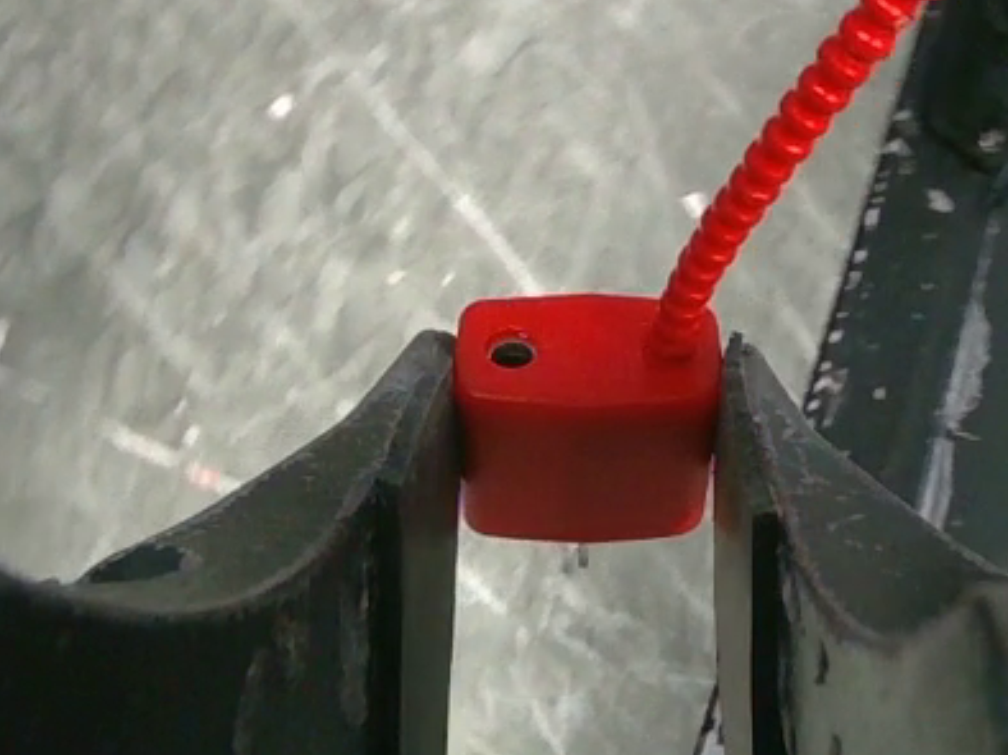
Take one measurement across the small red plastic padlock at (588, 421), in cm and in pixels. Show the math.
True span ≈ 3.1 cm
Edges: (588, 295), (588, 541)
Span in pixels = 541 - 295 = 246 px
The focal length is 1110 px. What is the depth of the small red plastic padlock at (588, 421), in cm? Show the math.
Depth = focal length × true span / span in pixels = 1110 × 3.1 / 246 = 14.0 cm
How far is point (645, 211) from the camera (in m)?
0.428
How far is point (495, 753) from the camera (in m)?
0.342
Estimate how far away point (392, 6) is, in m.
0.402
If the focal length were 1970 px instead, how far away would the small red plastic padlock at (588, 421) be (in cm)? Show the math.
Depth = focal length × true span / span in pixels = 1970 × 3.1 / 246 = 24.8 cm
